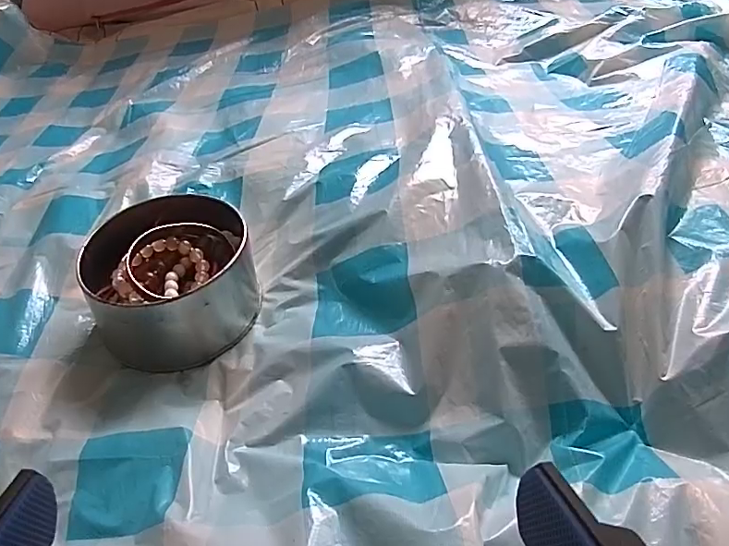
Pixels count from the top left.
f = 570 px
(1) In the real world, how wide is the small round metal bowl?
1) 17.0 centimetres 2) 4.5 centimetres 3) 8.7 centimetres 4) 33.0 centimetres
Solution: 3
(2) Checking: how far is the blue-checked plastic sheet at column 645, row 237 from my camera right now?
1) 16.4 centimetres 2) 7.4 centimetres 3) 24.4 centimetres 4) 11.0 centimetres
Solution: 3
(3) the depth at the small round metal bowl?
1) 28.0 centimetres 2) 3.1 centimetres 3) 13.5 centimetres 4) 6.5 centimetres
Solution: 1
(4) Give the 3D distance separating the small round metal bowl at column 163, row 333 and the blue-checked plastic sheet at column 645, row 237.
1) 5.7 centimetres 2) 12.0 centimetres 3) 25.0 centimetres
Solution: 3
